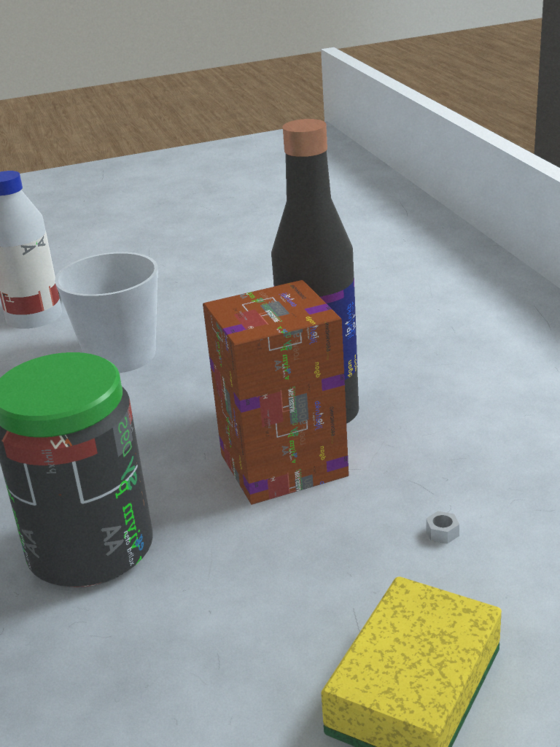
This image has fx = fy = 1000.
Depth to the nut near (442, 527), please.
around 26 inches
Estimate the distance from the camera to the jar near (73, 469).
around 23 inches
Depth check: which is nearer the camera, the sponge near (412, 669) or the surface at (351, 281)?
the sponge near (412, 669)
I want the one farther from the camera, the surface at (354, 235) or the surface at (264, 102).
the surface at (264, 102)
Depth reading at the bottle near (25, 260)?
around 37 inches
